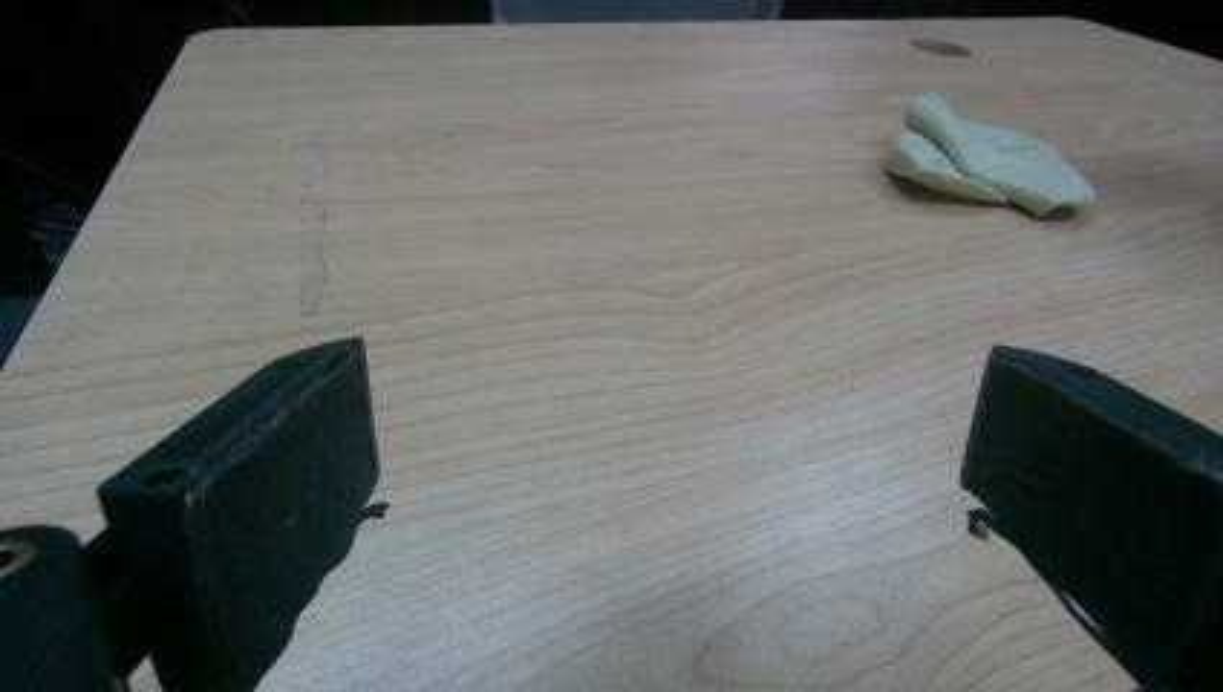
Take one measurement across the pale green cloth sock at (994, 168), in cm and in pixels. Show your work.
Actual span ≈ 8.2 cm
Edges: (913, 133), (1082, 207)
Span in pixels = √((1082 - 913)² + (207 - 133)²) = 184 px
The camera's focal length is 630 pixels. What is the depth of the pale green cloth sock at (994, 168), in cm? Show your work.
Distance = focal length × actual span / span in pixels = 630 × 8.2 / 184 = 28.1 cm
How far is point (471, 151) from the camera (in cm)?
31.1
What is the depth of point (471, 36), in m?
0.471
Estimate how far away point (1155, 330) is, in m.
0.225
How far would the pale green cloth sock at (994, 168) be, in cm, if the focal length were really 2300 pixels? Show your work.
Distance = focal length × actual span / span in pixels = 2300 × 8.2 / 184 = 102.5 cm
